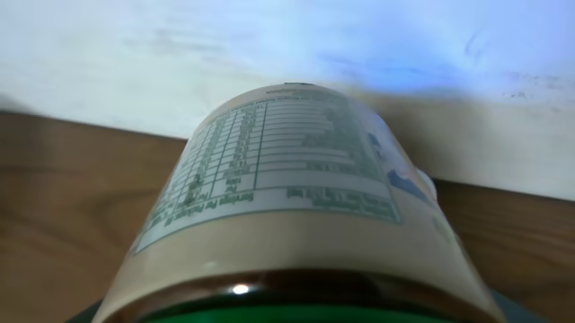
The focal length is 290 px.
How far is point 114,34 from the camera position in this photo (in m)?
0.219

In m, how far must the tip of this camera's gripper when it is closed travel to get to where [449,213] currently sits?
0.245

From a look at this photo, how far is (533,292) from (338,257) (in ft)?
0.970

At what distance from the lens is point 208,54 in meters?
0.214

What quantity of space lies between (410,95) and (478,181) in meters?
0.143

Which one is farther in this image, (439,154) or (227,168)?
(439,154)

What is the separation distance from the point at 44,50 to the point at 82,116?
120mm

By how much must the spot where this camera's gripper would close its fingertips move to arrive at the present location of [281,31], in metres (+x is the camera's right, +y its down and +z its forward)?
(-0.002, -0.116, 0.089)

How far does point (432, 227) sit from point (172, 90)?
0.829ft

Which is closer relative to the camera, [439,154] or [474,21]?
[474,21]

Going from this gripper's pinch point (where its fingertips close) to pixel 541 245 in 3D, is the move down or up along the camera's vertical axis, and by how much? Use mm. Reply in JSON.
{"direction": "down", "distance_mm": 42}

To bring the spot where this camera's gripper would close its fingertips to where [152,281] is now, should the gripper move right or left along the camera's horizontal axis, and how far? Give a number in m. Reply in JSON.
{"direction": "left", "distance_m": 0.024}

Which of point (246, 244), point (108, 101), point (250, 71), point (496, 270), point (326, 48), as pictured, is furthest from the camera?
point (108, 101)

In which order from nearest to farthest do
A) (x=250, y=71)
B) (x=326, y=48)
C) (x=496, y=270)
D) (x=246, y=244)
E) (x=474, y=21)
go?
(x=246, y=244), (x=474, y=21), (x=326, y=48), (x=250, y=71), (x=496, y=270)

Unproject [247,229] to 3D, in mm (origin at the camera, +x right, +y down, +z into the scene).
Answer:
(-7, 13, 53)

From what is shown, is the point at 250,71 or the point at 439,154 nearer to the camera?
the point at 250,71

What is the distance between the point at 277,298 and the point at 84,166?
1.259ft

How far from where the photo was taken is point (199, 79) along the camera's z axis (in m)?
0.241

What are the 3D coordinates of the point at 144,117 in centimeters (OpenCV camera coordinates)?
(-15.4, -4.6, 31.9)

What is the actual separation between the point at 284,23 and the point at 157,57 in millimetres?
112

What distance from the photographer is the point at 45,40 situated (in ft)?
0.790

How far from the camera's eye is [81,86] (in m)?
0.291

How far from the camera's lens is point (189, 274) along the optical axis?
0.164 feet

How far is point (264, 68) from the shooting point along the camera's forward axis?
0.706 ft

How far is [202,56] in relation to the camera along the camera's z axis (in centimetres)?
21.8

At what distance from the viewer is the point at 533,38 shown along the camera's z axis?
0.153 metres

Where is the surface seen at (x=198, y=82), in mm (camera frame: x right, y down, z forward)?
(-73, -65, 245)
